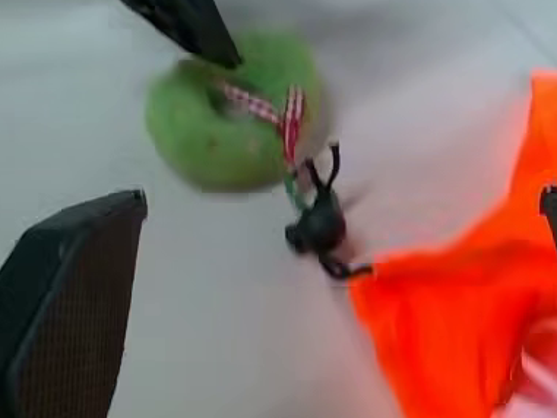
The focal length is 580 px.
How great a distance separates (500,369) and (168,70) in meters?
0.160

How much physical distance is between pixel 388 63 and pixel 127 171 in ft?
0.440

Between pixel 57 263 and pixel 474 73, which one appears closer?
pixel 57 263

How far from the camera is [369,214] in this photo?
0.220 m

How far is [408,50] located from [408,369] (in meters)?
0.163

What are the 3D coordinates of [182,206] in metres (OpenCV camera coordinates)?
(-0.034, -0.001, 0.206)

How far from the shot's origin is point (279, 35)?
0.238m

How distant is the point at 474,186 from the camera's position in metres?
0.238

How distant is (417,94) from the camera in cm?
26.2

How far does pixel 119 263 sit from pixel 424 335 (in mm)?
123

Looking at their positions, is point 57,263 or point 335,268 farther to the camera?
point 335,268

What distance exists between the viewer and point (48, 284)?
0.216 feet

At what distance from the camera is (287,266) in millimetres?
199

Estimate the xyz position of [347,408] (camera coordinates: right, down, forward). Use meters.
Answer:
(0.021, 0.059, 0.176)

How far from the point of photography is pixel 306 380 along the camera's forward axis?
17.7 centimetres

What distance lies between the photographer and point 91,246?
0.247 ft

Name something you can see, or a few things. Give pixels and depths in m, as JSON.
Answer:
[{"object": "tube", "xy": [556, 402], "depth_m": 0.175}]

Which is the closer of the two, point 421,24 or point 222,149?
point 222,149
